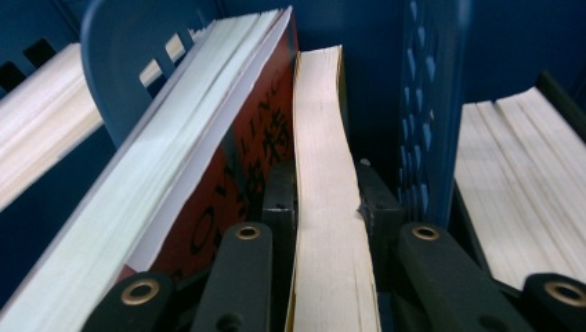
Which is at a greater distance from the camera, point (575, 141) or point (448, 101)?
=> point (575, 141)
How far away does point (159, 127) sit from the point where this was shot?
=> 3.3 in
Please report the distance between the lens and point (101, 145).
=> 3.8 in
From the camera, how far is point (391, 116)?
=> 6.6 in
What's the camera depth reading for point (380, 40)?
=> 5.4 in
